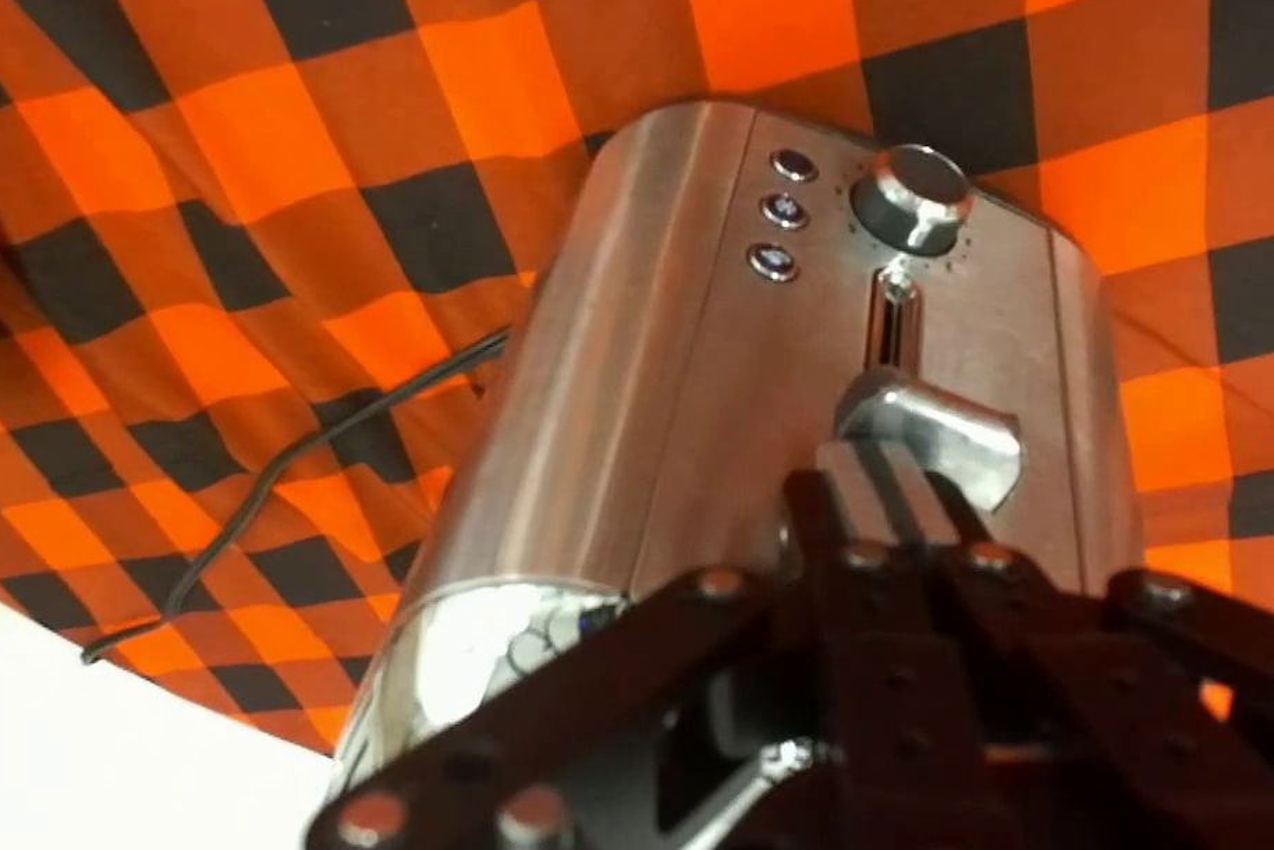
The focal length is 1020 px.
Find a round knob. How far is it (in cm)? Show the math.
Location: (916, 195)
Opposite edges: (866, 176), (964, 225)
Size in the image = sqrt((964 - 866)**2 + (225 - 176)**2) = 110 px
Actual size ~ 2.6 cm
Distance = focal length * actual size / size in the image = 1020 * 2.6 / 110 = 24.1 cm
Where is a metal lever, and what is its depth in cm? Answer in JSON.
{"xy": [965, 438], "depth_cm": 17.5}
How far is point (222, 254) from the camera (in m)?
0.352
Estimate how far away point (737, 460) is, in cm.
18.4
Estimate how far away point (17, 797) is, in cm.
74.1
